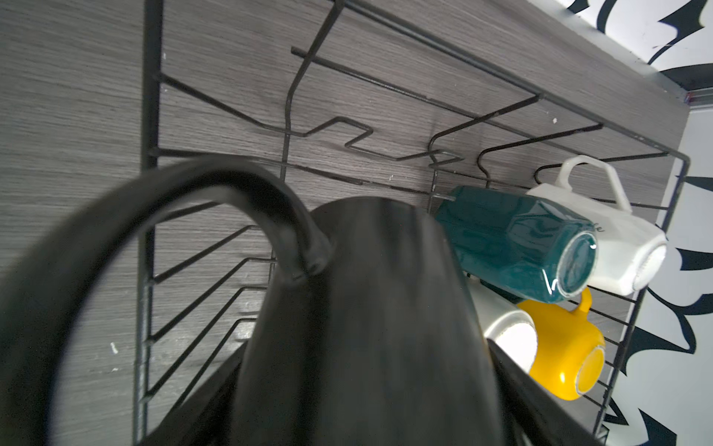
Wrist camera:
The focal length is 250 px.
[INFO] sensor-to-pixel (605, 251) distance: 22.6 cm
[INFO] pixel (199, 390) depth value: 6.8 cm
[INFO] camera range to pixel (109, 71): 16.7 cm
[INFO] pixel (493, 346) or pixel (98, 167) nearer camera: Pixel (493, 346)
